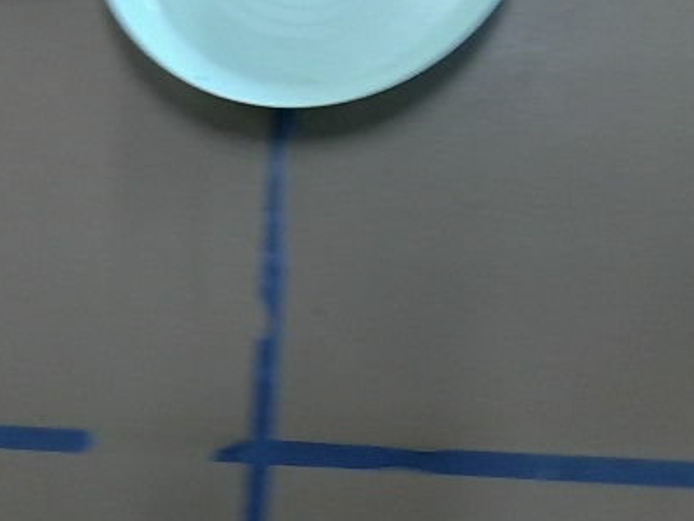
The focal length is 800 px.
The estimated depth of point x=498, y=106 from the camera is 33 cm.
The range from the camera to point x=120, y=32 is 35 cm.
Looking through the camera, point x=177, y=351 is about 34 cm away.
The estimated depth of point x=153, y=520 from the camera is 33 cm.
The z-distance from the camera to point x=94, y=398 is 34 cm.
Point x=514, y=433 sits 32 cm from the camera.
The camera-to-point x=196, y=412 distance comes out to 33 cm.
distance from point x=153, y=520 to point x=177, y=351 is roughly 7 cm
